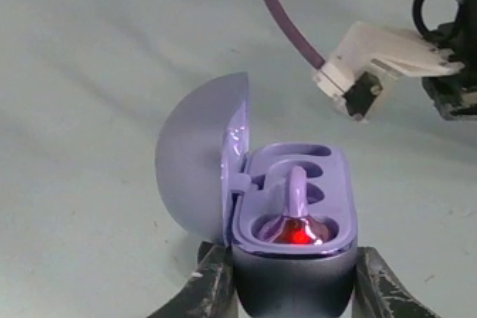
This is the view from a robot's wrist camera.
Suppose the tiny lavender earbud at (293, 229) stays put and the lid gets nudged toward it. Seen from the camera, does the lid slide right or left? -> right
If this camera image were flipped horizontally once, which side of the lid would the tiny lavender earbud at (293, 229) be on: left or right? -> left
